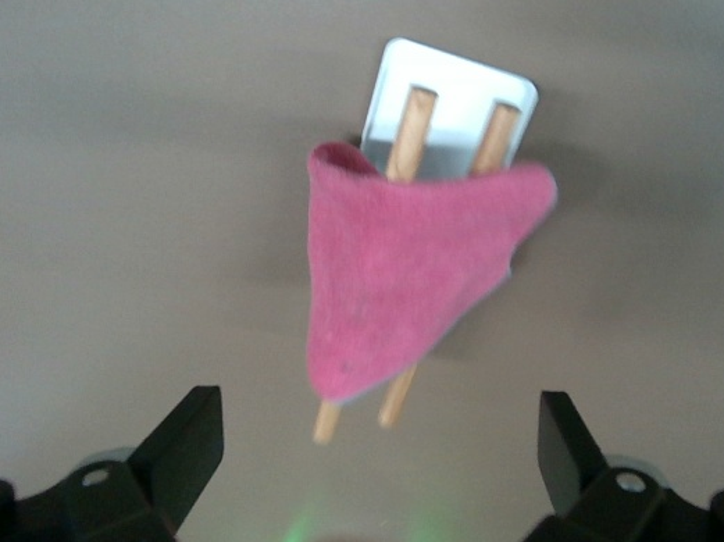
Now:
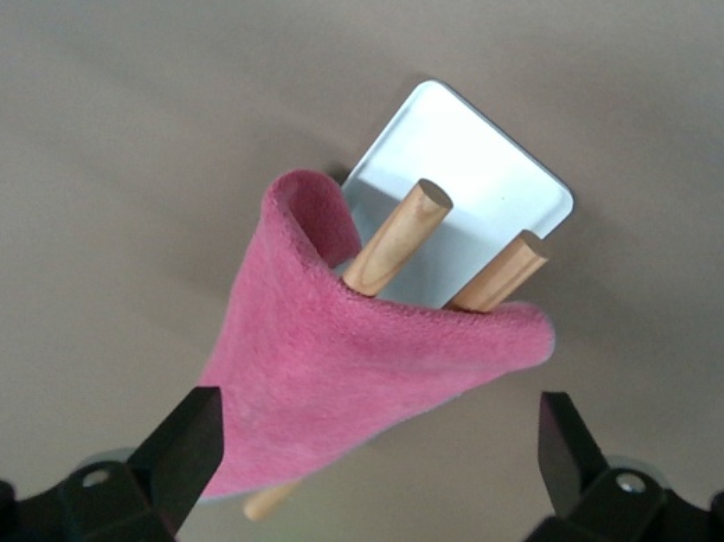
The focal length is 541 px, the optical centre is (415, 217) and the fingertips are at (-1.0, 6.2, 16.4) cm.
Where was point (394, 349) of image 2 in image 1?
[438, 213]
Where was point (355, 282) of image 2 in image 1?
[394, 175]
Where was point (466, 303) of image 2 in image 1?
[477, 167]
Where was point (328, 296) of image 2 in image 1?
[380, 191]
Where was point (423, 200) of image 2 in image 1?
[418, 97]
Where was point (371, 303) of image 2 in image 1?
[411, 186]
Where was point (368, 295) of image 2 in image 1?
[407, 182]
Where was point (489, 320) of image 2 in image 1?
[499, 175]
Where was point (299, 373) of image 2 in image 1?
[380, 257]
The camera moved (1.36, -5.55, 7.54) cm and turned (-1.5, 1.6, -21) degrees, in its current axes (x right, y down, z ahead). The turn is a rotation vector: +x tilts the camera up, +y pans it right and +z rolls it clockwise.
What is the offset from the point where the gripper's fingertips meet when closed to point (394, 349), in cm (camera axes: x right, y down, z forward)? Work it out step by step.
Same point in image 1: (438, 213)
Lens distortion: small
Corrected for the turn = (438, 213) rotated by (1.5, -1.6, 21) degrees = (426, 205)
Shift in y = 205 - 349 = -144 px
Pixels from centre = 205 - 217 = -12 px
Depth = (focal length · move down - pixels from centre · move ahead) / shift = (541 · (-5.55) - (-12) · 7.54) / (-144) = (-3002.55 - (-90.48)) / (-144) = -2912.07 / (-144) = 20.2 cm
Right of the camera = (x - centre x) · depth / focal length = (394 - 415) · 20.2 / 541 = -0.8 cm
Down from the camera = (y - centre y) · depth / focal length = (349 - 217) · 20.2 / 541 = 4.9 cm
From the fingertips = (right, down, depth) - fingertips = (-0.8, 4.9, 20.2) - (-1.0, 6.2, 16.4) = (0.2, -1.3, 3.8) cm
Between the fingers? no
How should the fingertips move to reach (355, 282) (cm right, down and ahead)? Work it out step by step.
Same point in image 1: (394, 175)
Lens distortion: small
Corrected for the turn = (394, 175) rotated by (1.5, -1.6, 21) degrees = (398, 153)
Shift in y = 153 - 282 = -129 px
Pixels from centre = 153 - 217 = -64 px
Depth = (focal length · move down - pixels from centre · move ahead) / shift = (541 · (-5.55) - (-64) · 7.54) / (-129) = (-3002.55 - (-482.56)) / (-129) = -2519.99 / (-129) = 19.5 cm
Right of the camera = (x - centre x) · depth / focal length = (355 - 415) · 19.5 / 541 = -2.2 cm
Down from the camera = (y - centre y) · depth / focal length = (282 - 217) · 19.5 / 541 = 2.3 cm
From the fingertips = (right, down, depth) - fingertips = (-2.2, 2.3, 19.5) - (-1.0, 6.2, 16.4) = (-1.2, -3.9, 3.1) cm
Between the fingers? no
